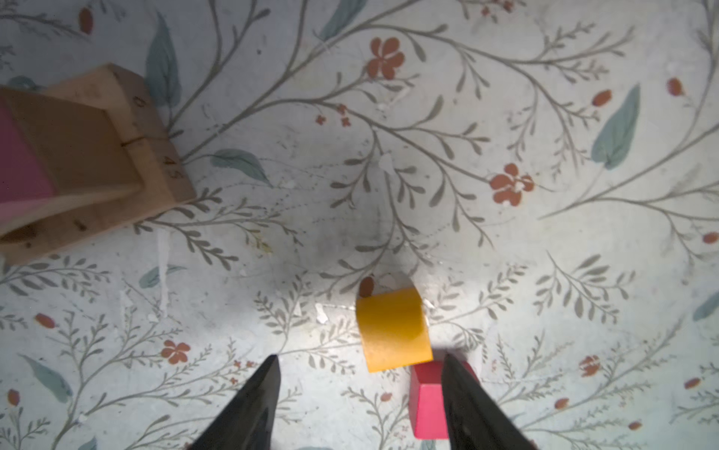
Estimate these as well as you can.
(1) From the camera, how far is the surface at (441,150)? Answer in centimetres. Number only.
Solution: 11.1
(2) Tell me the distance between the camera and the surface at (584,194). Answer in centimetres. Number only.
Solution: 11.6
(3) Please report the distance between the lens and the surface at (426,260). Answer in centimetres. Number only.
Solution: 12.2
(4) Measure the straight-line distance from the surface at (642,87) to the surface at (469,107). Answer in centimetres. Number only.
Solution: 7.5
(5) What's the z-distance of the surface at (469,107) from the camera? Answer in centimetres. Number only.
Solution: 10.8
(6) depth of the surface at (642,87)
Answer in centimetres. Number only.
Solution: 10.8
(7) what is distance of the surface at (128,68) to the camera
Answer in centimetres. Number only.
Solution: 10.2
